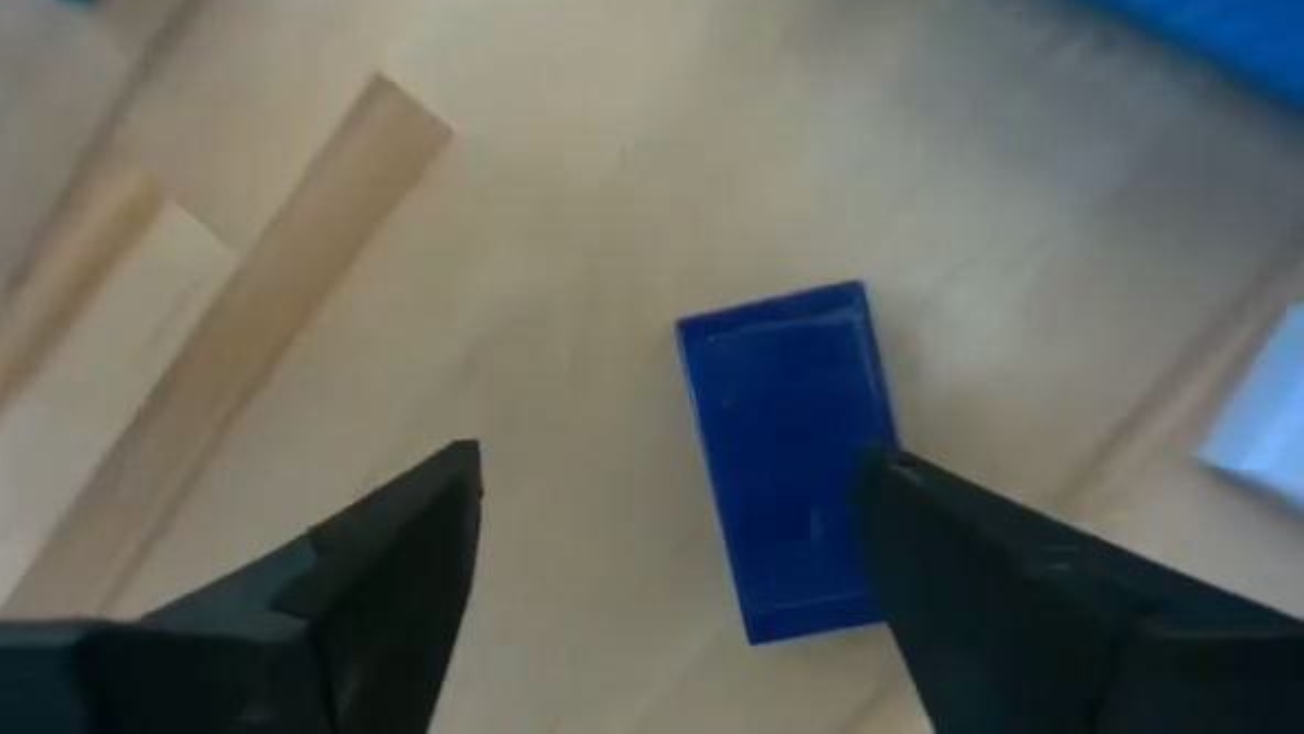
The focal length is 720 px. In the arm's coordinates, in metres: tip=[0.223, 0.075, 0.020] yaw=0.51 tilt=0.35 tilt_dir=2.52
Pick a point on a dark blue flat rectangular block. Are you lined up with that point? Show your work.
Dark blue flat rectangular block: pixel (789, 463)
Where the gripper would land: (684, 428)
Error right in the picture ≈ 0.021 m
Error up in the picture ≈ -0.005 m
Picture right, in the arm's axes = (cos(yaw), sin(yaw)) = (cos(0.51), sin(0.51)) = (0.873, 0.488)
Picture up, in the arm's axes = (-sin(yaw), cos(yaw)) = (-0.488, 0.873)
Move = error right * picture right + error up * picture up = 0.021 * (0.873, 0.488) + (-0.005) * (-0.488, 0.873) = (0.021, 0.006) m
New position = tip + move = (0.223, 0.075) + (0.021, 0.006) = (0.244, 0.081) m
Length of the move = sqrt(0.021^2 + 0.006^2) = 0.022 m
Lined up (within 0.02 m)? 0.022 >= 0.02, so no
